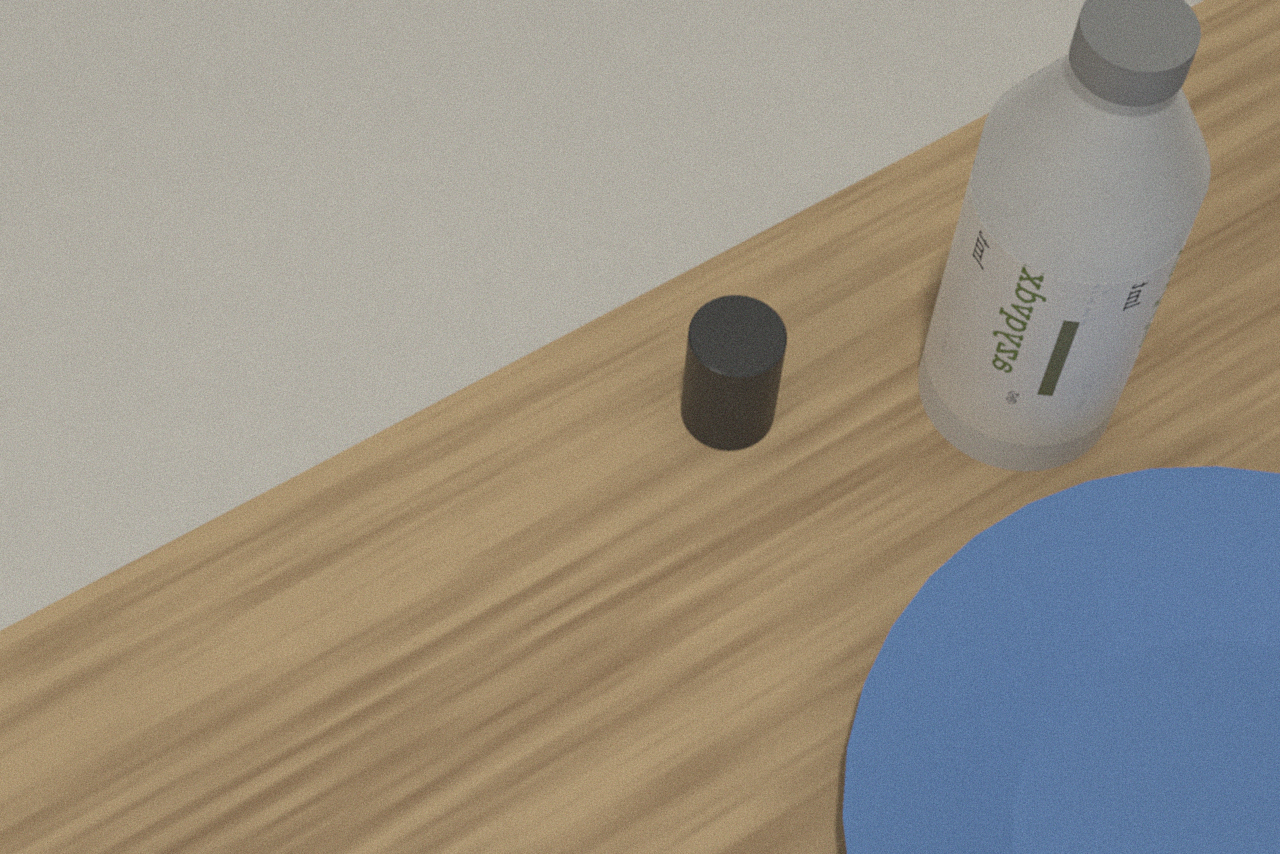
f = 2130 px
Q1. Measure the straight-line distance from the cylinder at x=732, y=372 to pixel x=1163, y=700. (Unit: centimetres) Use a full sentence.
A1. Going straight from the cylinder at x=732, y=372 to pixel x=1163, y=700 covers 15.5 cm.

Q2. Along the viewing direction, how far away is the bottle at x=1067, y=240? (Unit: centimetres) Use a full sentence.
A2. The bottle at x=1067, y=240 has a depth from the camera of 55.4 cm.

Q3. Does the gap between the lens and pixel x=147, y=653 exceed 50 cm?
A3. Yes.

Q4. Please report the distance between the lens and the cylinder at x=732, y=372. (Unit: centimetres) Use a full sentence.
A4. The distance between the camera and the cylinder at x=732, y=372 comes out to 61.6 cm.

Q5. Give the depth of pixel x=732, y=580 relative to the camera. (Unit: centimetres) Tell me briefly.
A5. Pixel x=732, y=580 has a depth from the camera of 62.8 cm.

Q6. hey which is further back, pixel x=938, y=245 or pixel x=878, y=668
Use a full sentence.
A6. Of the two, pixel x=938, y=245 and pixel x=878, y=668, the farther is pixel x=938, y=245.

